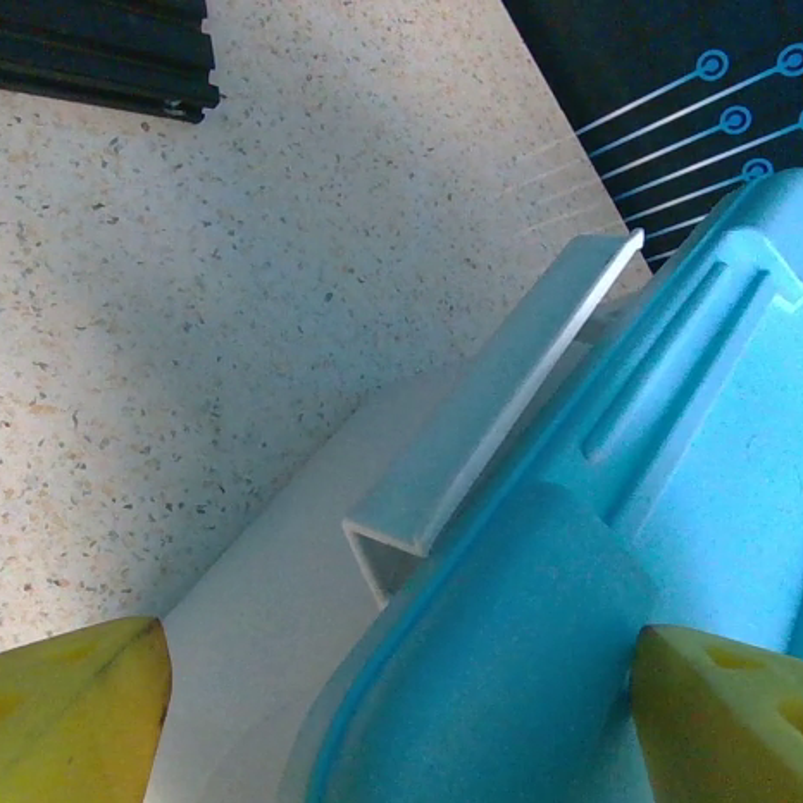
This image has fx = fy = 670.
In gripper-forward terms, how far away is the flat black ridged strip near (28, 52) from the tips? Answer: 17.7cm.
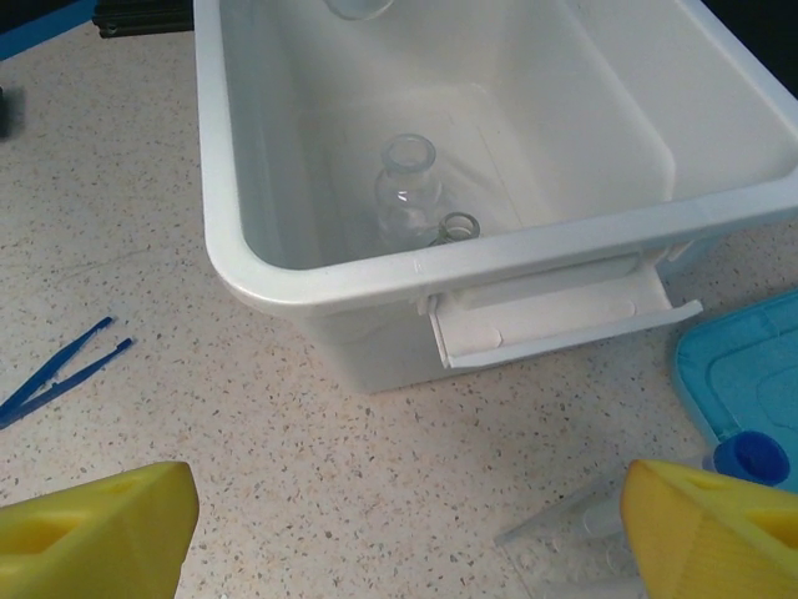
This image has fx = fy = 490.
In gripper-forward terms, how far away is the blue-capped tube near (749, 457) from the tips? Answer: 3.6cm.
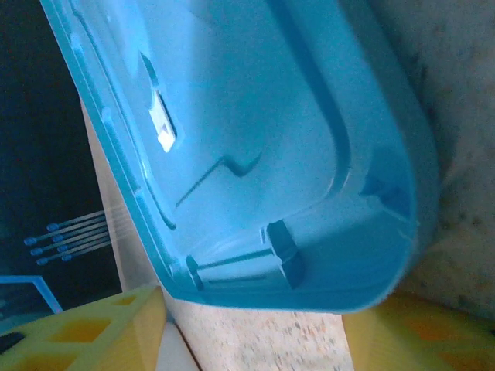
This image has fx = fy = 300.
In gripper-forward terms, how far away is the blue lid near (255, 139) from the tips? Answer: 3.6cm.
